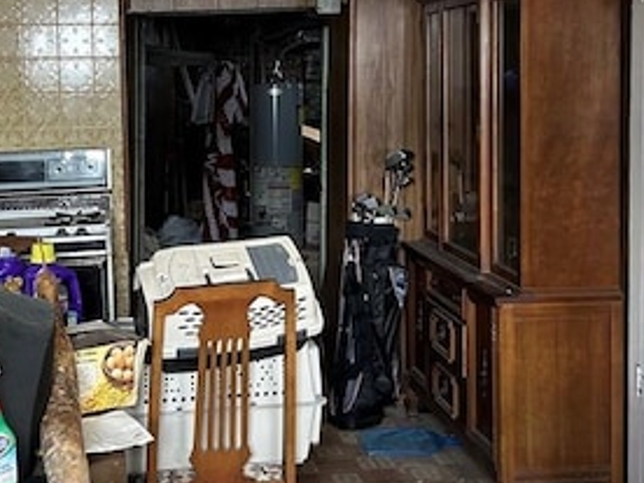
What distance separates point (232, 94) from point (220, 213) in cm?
89

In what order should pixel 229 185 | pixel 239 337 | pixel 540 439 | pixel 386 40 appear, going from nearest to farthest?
pixel 239 337
pixel 540 439
pixel 386 40
pixel 229 185

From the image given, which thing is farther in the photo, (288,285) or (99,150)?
(99,150)

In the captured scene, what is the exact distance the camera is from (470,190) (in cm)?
407

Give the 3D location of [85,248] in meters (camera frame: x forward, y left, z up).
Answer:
(4.39, 1.05, -0.03)

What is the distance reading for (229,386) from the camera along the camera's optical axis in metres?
2.78

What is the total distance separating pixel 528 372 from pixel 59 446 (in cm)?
219

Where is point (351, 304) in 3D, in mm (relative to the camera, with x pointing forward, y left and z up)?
(4488, -123, -272)

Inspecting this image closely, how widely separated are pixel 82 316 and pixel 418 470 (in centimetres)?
155

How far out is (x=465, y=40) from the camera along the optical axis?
159 inches

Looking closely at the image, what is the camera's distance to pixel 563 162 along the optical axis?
11.7ft

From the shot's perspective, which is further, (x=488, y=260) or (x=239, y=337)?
(x=488, y=260)

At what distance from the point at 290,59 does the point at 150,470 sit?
14.9 ft

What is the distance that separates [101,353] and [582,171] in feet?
6.61

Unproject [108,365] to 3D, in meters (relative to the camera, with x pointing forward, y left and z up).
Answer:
(2.20, 0.47, -0.27)

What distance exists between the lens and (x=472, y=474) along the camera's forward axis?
412 centimetres

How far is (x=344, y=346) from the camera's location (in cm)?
451

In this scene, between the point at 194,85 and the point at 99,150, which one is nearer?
the point at 99,150

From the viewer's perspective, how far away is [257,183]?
7.05m

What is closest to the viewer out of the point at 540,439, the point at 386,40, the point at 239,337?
the point at 239,337

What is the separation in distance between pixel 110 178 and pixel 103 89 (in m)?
0.44

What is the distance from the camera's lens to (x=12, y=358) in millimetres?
1786

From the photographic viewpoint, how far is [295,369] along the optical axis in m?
2.80
